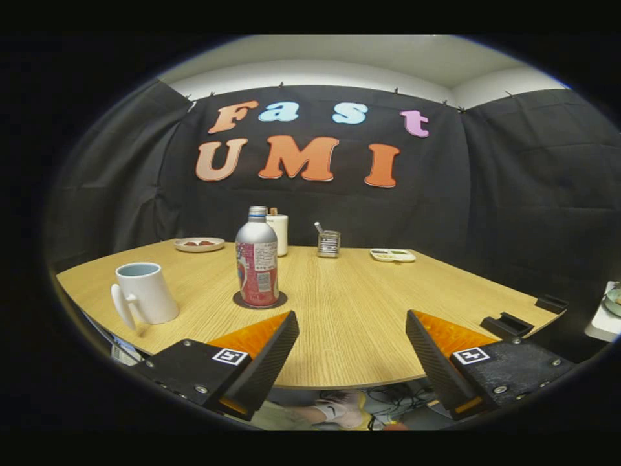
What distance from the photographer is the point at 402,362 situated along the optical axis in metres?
0.176

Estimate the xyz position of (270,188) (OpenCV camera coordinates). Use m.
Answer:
(-0.198, -0.242, 0.960)

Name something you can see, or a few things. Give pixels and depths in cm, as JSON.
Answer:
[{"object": "dark round coaster", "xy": [281, 301], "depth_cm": 36.5}]

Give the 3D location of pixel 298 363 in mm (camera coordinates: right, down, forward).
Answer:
(-21, 165, 188)

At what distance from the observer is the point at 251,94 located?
0.929 m

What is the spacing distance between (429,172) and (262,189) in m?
0.851

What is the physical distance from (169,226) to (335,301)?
103.7 centimetres

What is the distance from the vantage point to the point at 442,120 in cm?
89.2

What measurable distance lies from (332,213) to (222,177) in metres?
0.600

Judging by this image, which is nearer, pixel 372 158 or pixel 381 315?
pixel 381 315

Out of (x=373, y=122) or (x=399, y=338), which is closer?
(x=399, y=338)

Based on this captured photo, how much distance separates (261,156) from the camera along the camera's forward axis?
3.123ft

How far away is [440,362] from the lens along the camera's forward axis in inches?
2.54

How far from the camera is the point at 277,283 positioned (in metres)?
0.356

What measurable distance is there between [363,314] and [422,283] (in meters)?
0.244

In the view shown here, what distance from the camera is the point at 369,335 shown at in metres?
0.248

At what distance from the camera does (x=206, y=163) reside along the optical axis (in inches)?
38.01

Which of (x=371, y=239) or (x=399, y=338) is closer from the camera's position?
(x=399, y=338)
